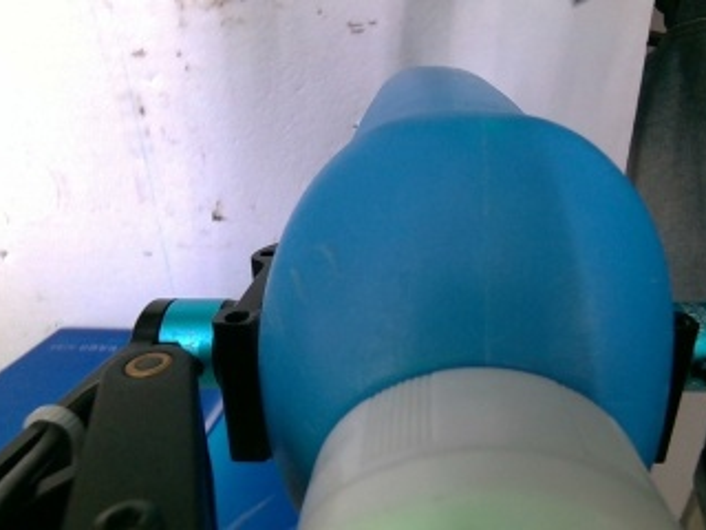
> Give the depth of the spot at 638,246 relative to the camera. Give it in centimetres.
6.8
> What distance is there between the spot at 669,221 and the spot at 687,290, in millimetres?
64
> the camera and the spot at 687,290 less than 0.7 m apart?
yes
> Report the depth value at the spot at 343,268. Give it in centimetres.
7.0
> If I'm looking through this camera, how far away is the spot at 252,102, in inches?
11.3
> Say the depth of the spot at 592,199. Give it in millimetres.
67
